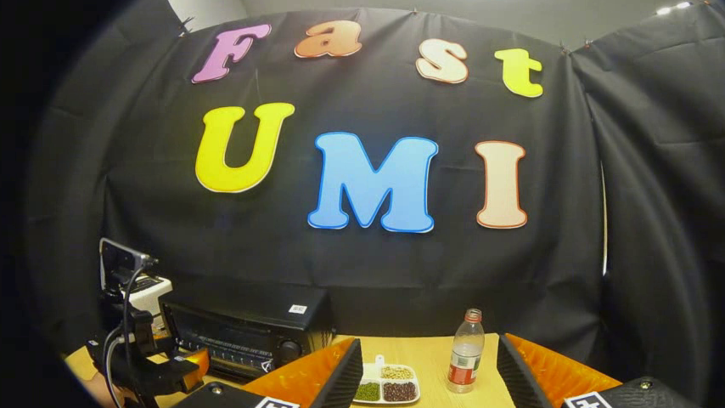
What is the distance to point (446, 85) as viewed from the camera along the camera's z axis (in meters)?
0.744

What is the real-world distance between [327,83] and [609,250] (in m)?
1.085

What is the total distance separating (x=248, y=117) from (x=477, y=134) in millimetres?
689

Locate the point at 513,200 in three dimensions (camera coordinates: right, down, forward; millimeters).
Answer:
(431, -20, 699)

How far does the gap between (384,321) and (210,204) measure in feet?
2.072

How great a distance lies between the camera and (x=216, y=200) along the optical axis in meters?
0.730

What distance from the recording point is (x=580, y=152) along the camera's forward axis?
69.3cm

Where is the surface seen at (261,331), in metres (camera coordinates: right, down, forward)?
(-0.183, 0.231, 0.388)

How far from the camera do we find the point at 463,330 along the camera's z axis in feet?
1.343

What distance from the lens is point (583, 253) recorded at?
64.9cm

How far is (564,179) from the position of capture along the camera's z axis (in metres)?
0.694

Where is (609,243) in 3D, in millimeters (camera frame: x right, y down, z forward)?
(793, 130, 607)

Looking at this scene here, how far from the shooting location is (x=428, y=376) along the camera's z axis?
1.509ft

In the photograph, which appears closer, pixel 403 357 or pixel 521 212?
pixel 403 357

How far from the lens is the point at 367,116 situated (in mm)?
733

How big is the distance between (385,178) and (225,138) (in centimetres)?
51.7

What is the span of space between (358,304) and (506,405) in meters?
0.465

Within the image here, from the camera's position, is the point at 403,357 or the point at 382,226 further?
the point at 382,226

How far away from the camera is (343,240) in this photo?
702mm

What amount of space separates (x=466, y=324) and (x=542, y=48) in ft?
3.900
